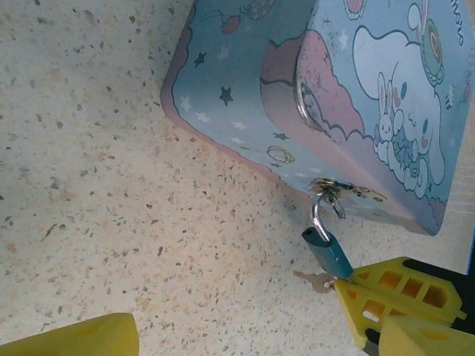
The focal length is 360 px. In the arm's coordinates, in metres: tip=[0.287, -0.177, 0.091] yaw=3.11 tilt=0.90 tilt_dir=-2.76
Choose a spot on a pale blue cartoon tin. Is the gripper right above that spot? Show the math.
Pale blue cartoon tin: pixel (391, 100)
Going straight down, the gripper lands at: (110, 264)
Offset right in the image ~ 0.088 m
Offset up in the image ~ 0.067 m
Image right, in the arm's axes = (cos(yaw), sin(yaw)) = (cos(3.11), sin(3.11)) = (-1.000, 0.032)
Image up, in the arm's axes = (-sin(yaw), cos(yaw)) = (-0.032, -1.000)
Move = offset right * image right + offset up * image up = 0.088 * (-1.000, 0.032) + 0.067 * (-0.032, -1.000) = (-0.090, -0.064) m
Goal = tip + move = (0.287, -0.177) + (-0.090, -0.064) = (0.197, -0.241) m
Distance to move = sqrt((-0.090)**2 + (-0.064)**2) = 0.110 m
Lined up (within 0.02 m)? 0.110 >= 0.02, so no
